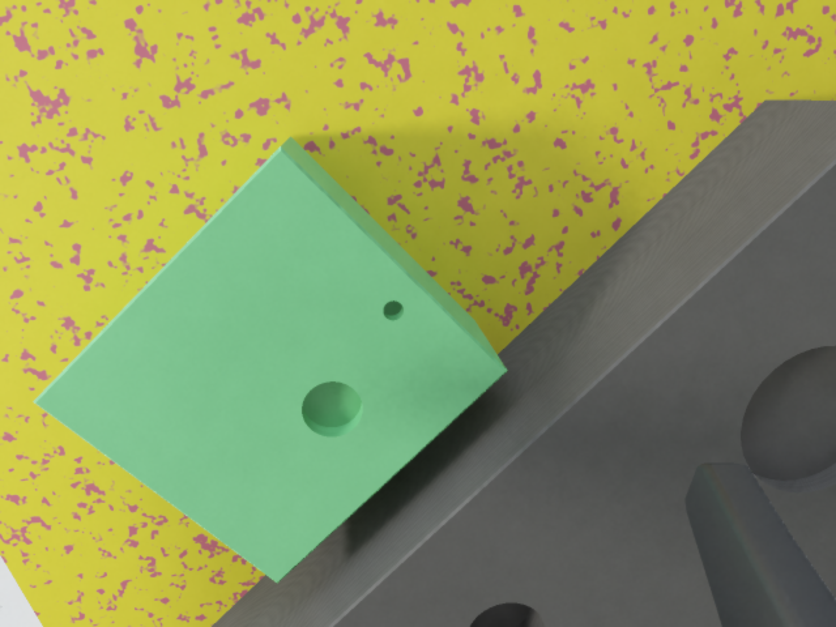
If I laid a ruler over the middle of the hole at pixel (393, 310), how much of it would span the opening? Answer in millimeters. 4
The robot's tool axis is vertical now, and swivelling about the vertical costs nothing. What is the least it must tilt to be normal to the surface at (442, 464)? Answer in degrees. 90
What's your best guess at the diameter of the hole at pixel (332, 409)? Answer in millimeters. 12
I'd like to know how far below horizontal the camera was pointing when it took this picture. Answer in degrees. 71
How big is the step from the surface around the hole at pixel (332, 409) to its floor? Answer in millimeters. 4
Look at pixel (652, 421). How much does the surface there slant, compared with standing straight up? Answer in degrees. 90
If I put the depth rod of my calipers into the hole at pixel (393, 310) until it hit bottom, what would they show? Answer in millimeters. 3
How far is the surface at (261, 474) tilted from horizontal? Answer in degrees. 0
